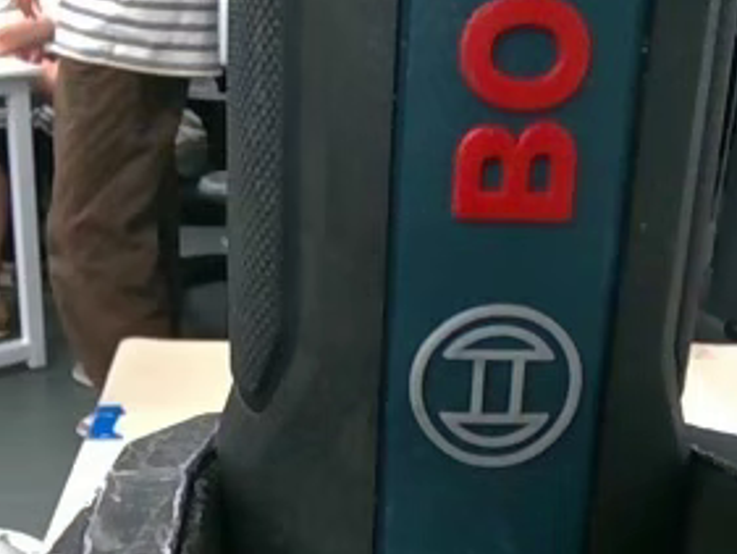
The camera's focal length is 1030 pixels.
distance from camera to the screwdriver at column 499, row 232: 67mm
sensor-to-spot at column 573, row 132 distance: 66mm
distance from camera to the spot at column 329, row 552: 74mm
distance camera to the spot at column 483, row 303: 68mm
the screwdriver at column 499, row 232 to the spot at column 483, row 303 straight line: 5mm
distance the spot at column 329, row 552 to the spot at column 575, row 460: 19mm
